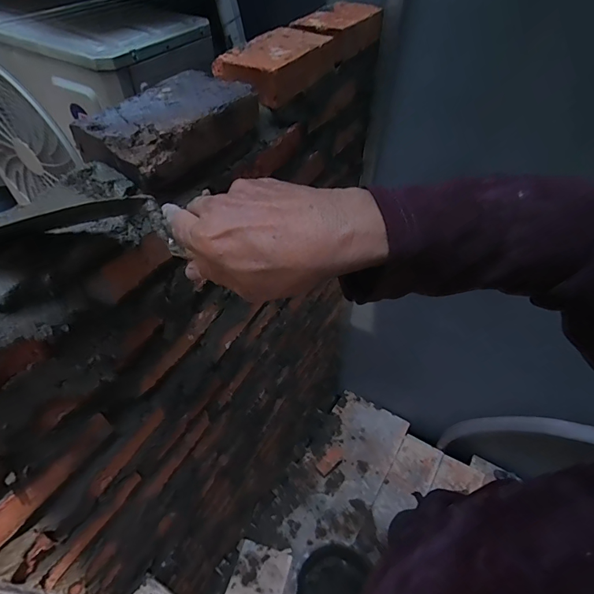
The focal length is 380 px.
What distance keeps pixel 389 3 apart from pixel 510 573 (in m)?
0.800

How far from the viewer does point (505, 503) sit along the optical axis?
0.285 m

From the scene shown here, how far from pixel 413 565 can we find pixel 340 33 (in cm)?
69.7

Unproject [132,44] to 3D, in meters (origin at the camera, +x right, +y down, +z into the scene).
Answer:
(-0.270, -0.415, 0.643)

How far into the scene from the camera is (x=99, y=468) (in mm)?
445

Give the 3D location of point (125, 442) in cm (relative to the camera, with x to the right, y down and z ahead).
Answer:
(-21.7, 18.5, 47.1)

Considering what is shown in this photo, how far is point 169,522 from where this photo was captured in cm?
66.1

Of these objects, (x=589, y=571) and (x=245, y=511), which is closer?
(x=589, y=571)

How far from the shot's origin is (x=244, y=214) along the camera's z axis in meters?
0.238

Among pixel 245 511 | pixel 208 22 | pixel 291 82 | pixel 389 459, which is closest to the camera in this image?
pixel 291 82

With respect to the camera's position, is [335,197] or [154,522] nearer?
[335,197]

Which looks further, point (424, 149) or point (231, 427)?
point (231, 427)

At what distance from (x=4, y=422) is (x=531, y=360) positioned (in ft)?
3.742

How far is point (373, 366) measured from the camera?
1487 mm

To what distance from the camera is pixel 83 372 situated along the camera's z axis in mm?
360

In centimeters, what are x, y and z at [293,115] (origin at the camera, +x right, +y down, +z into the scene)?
(-0.4, -25.4, 54.3)

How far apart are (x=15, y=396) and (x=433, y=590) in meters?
0.369

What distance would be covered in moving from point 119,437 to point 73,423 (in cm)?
9.1

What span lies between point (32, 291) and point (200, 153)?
209 millimetres

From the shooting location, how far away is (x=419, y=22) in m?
0.612

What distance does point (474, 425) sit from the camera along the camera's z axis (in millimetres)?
1320

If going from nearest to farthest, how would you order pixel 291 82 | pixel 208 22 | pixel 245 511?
pixel 291 82 < pixel 208 22 < pixel 245 511

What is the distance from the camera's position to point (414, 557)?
344 mm
